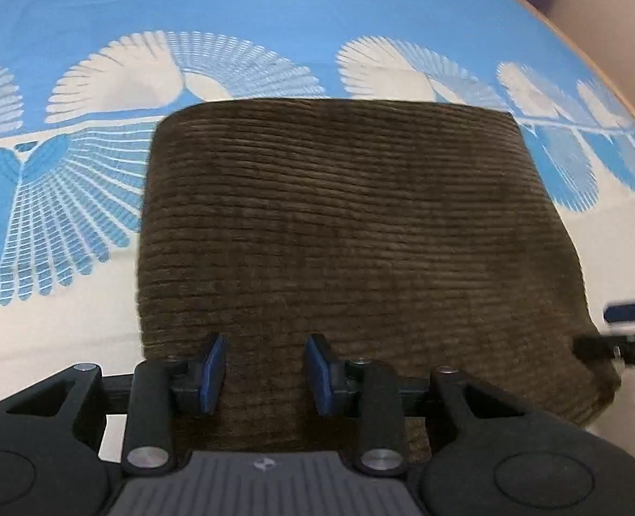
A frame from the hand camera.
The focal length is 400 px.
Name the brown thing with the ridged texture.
a folded corduroy-like cloth item
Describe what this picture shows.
A black gripper with blue finger pads is in front of a folded brown ribbed cloth item lying on a blue and white patterned sheet.
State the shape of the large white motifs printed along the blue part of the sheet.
fan-like
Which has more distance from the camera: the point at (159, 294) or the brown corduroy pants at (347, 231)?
The brown corduroy pants at (347, 231)
